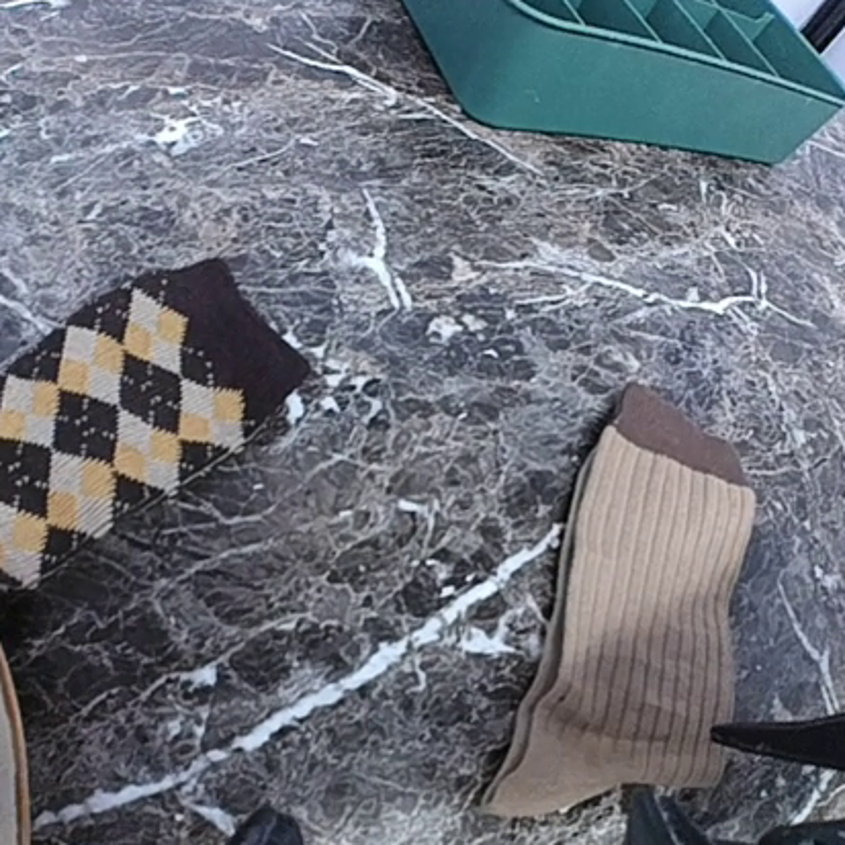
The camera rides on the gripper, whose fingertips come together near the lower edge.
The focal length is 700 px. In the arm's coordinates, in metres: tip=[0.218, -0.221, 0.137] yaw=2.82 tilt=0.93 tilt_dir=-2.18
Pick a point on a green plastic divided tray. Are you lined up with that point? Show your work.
Green plastic divided tray: at (663, 58)
Where the gripper would land if it went straight down: (311, 805)
Error right in the image ≈ 0.140 m
Error up in the image ≈ 0.346 m
Image right, in the arm's axes = (cos(yaw), sin(yaw)) = (cos(2.82), sin(2.82)) = (-0.949, 0.316)
Image up, in the arm's axes = (-sin(yaw), cos(yaw)) = (-0.316, -0.949)
Move = error right · image right + error up · image up = 0.140 · (-0.949, 0.316) + 0.346 · (-0.316, -0.949) = (-0.242, -0.284) m
Goal = tip + move = (0.218, -0.221) + (-0.242, -0.284) = (-0.024, -0.505) m
Length of the move = √((-0.242)² + (-0.284)²) = 0.373 m
Lined up (within 0.02 m)? 0.373 ≥ 0.02, so no
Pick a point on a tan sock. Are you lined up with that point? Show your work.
Tan sock: at (633, 688)
Where the gripper would land if it went straight down: (311, 805)
Error right in the image ≈ 0.115 m
Error up in the image ≈ 0.041 m
Image right, in the arm's axes = (cos(yaw), sin(yaw)) = (cos(2.82), sin(2.82)) = (-0.949, 0.316)
Image up, in the arm's axes = (-sin(yaw), cos(yaw)) = (-0.316, -0.949)
Move = error right · image right + error up · image up = 0.115 · (-0.949, 0.316) + 0.041 · (-0.316, -0.949) = (-0.122, -0.003) m
Goal = tip + move = (0.218, -0.221) + (-0.122, -0.003) = (0.096, -0.224) m
Length of the move = √((-0.122)² + (-0.003)²) = 0.122 m
Lined up (within 0.02 m)? 0.122 ≥ 0.02, so no
